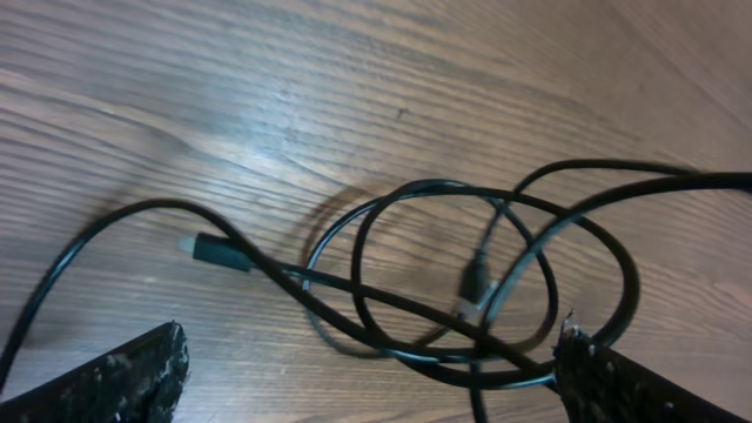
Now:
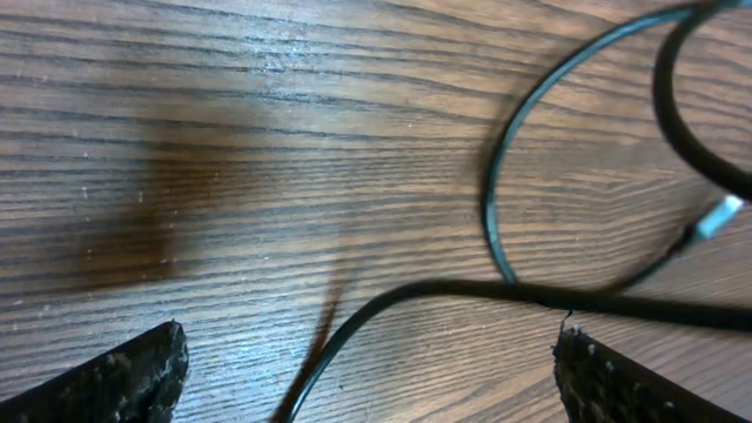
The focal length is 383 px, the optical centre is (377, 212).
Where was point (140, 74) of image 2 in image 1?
[291, 215]
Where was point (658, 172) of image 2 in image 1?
[519, 304]
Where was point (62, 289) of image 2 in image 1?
[225, 301]
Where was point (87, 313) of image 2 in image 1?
[230, 315]
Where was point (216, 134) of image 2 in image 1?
[312, 245]
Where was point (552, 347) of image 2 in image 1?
[447, 397]
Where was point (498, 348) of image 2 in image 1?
[416, 389]
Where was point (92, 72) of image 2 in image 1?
[274, 211]
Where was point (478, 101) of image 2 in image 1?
[429, 251]
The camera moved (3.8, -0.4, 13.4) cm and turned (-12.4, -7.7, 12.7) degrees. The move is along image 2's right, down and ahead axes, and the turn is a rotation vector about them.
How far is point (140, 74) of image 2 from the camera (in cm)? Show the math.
Same point in image 1: (291, 215)
Lens distortion: small
Without the rotation = (291, 215) rotated by (12.4, 7.7, -12.7) degrees = (336, 146)
Disparity in x = 336 - 140 = 196 px
Pixels from centre = 336 - 377 = -41 px
Depth = (focal length · move right - pixels from centre · move ahead) / disparity = (383 · 3.8 - (-41) · 13.4) / 196 = (1455.4 - (-549.4)) / 196 = 2004.8 / 196 = 10.2 cm
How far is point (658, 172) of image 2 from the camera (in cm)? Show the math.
Same point in image 1: (519, 304)
Lens distortion: small
Without the rotation = (519, 304) rotated by (12.4, 7.7, -12.7) degrees = (586, 183)
Disparity in x = 586 - 658 = -72 px
Pixels from centre = 586 - 377 = 209 px
Depth = (focal length · move right - pixels from centre · move ahead) / disparity = (383 · 3.8 - 209 · 13.4) / (-72) = (1455.4 - 2800.6) / (-72) = -1345.2 / (-72) = 18.7 cm
